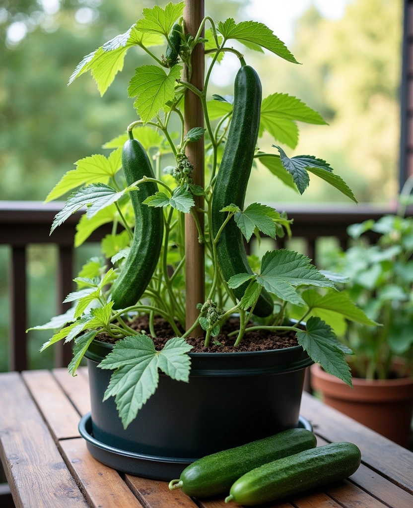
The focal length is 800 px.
farther from camera (the cucumber on vine at (238, 181) vs pixel (36, 411)):
Pixel (36, 411)
pixel (298, 172) camera depth:
96.1cm
distance from camera to the black plastic pot at (204, 403):
98.6cm
depth to the green cucumber leaf at (142, 371):
91.9cm
the green cucumber leaf at (142, 371)–the cucumber on vine at (238, 181) distance:
27.3cm
